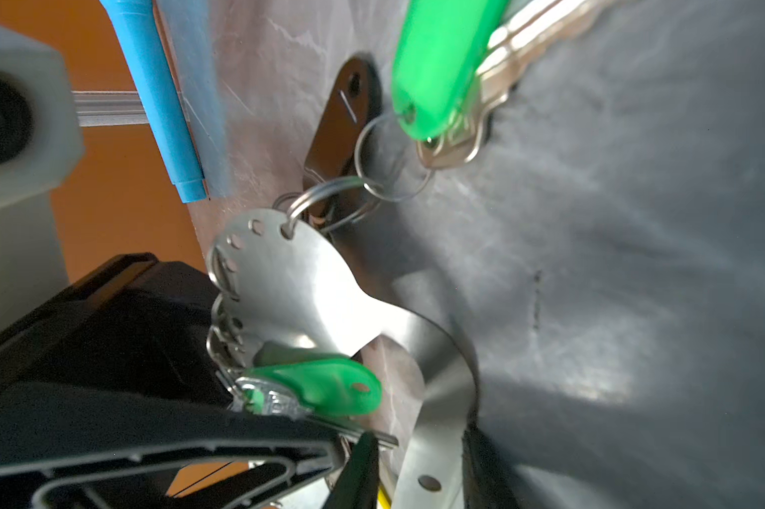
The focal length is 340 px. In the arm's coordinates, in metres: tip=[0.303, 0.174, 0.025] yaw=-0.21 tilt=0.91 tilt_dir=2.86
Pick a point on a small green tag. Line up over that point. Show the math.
Small green tag: at (321, 384)
Spot straight below the gripper: (434, 434)
Gap right in the picture ≈ -0.025 m
Gap up in the picture ≈ 0.013 m
Picture right, in the arm's axes = (cos(yaw), sin(yaw)) = (cos(-0.21), sin(-0.21)) = (0.978, -0.208)
Picture up, in the arm's axes = (-sin(yaw), cos(yaw)) = (0.208, 0.978)
Move = gap right × picture right + gap up × picture up = -0.025 × (0.978, -0.208) + 0.013 × (0.208, 0.978) = (-0.022, 0.018) m
Target = tip + move = (0.303, 0.174) + (-0.022, 0.018) = (0.281, 0.192) m
Length of the move = √((-0.022)² + 0.018²) = 0.028 m
Lined up before the move (within 0.02 m)? 0.028 ≥ 0.02, so no
